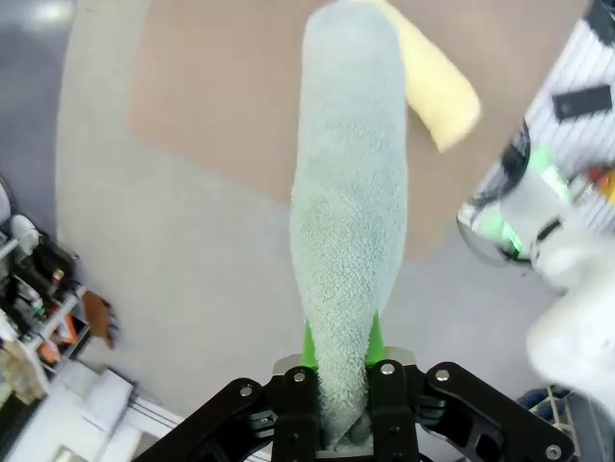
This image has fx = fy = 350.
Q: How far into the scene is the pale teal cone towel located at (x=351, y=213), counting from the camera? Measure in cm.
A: It's roughly 14.2 cm from the lens.
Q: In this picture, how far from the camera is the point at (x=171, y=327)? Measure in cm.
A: 228.6 cm.
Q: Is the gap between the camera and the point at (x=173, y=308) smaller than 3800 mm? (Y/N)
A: Y
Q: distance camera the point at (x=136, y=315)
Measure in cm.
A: The depth is 231.1 cm.
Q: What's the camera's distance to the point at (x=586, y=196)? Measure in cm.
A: I'd say 54.6 cm.
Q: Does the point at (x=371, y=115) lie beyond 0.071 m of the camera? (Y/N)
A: Y
